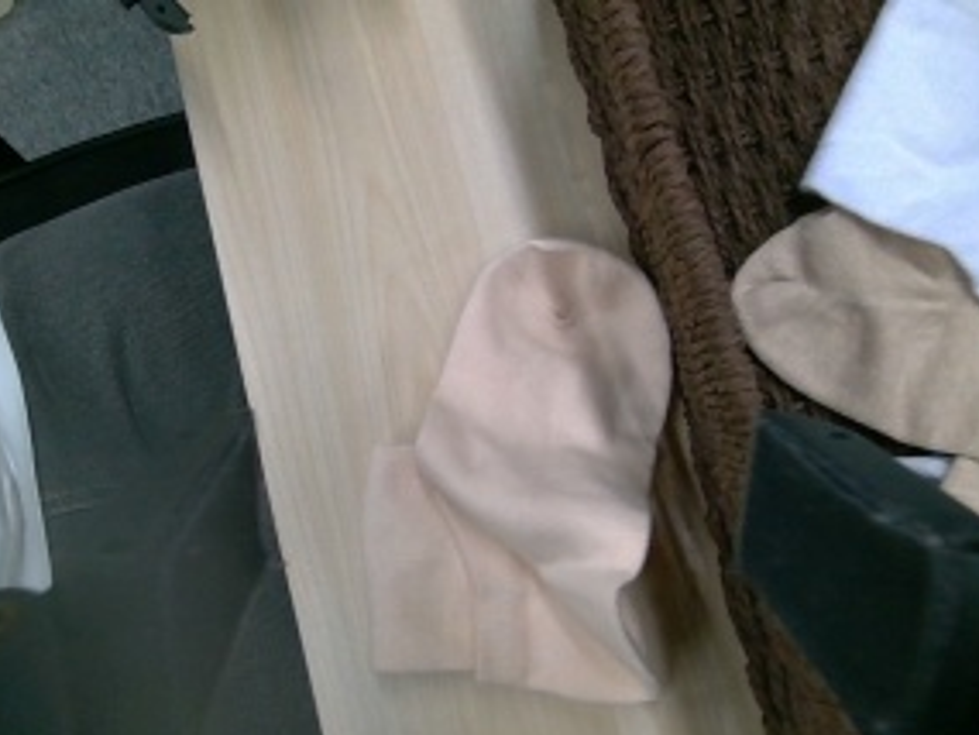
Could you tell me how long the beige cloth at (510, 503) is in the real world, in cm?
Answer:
About 16.3 centimeters.
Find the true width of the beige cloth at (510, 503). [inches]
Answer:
About 4.1 inches.
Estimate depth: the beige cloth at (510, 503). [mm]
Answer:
About 278 millimeters.
